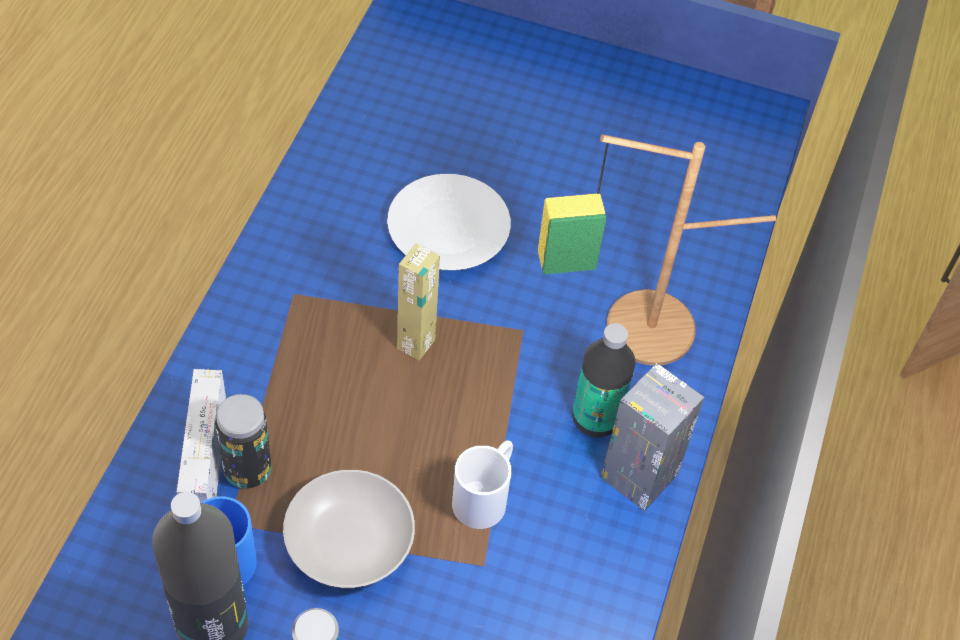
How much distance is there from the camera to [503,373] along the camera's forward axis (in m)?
2.039

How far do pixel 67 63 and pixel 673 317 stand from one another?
2.053 metres

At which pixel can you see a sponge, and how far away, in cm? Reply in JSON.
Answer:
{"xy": [571, 233], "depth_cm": 181.9}

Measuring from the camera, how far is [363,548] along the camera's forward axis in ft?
6.132

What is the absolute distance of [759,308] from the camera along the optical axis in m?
3.272

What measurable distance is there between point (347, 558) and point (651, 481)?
1.302 ft

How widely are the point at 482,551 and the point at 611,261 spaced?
51.2 centimetres

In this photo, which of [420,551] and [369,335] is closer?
[420,551]

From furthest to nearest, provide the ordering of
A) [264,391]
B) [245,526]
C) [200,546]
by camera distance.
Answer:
[264,391]
[245,526]
[200,546]

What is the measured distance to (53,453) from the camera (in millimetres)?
2960

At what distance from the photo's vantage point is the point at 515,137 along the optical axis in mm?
2293

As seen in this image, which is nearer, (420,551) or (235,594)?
(235,594)

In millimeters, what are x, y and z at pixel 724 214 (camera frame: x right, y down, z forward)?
(370, -160, 2228)

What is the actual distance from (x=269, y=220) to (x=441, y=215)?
25.4cm

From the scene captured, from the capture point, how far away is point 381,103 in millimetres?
2318

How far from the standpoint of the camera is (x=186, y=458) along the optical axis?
1831 millimetres

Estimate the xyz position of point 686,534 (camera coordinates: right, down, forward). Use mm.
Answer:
(412, 428, 2938)

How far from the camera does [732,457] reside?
2.861 m
